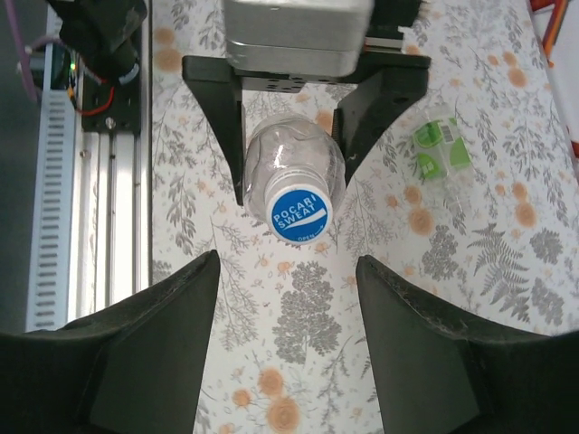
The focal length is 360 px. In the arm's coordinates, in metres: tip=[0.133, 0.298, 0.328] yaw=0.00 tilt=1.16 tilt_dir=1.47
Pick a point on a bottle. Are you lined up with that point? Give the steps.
Bottle: at (294, 181)
Going straight down, the gripper lands at: (233, 299)
Gap right in the image: about 0.002 m
Gap up in the image: about 0.034 m
Image right, in the arm's axes = (cos(yaw), sin(yaw)) = (cos(0.00), sin(0.00)) = (1.000, 0.000)
Image up, in the arm's axes = (-sin(yaw), cos(yaw)) = (0.000, 1.000)
Move = gap right * image right + gap up * image up = 0.002 * (1.000, 0.000) + 0.034 * (0.000, 1.000) = (0.002, 0.034) m
Target = tip + move = (0.133, 0.298) + (0.002, 0.034) = (0.135, 0.332) m
Length of the move = sqrt(0.002^2 + 0.034^2) = 0.034 m
Lined up (within 0.02 m)? 0.034 >= 0.02, so no
